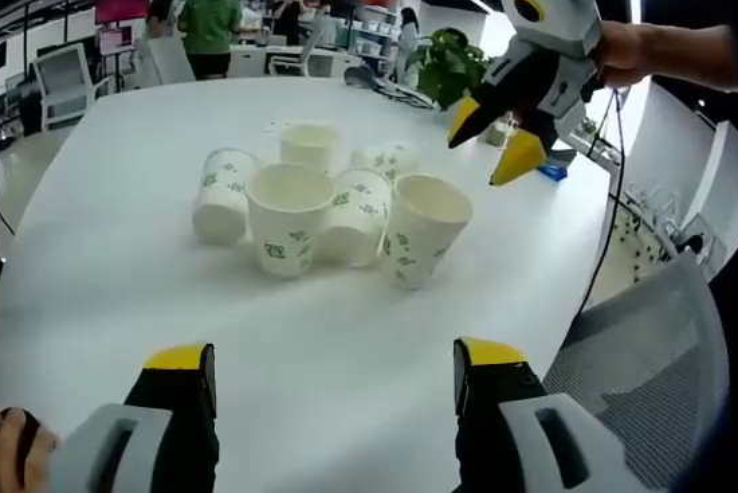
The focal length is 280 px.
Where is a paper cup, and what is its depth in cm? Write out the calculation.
Location: (290, 196)
Edges: (263, 267), (300, 165)
Apparent size = √((300 - 263)² + (267 - 165)²) = 109 px
Physical size ≈ 9.5 cm
Distance = focal length · physical size / apparent size = 280 · 9.5 / 109 = 24.4 cm
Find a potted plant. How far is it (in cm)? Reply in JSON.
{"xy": [451, 65], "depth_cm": 69.1}
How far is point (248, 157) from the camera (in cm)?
28.8
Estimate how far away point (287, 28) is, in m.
3.326
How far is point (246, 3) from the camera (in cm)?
380.3
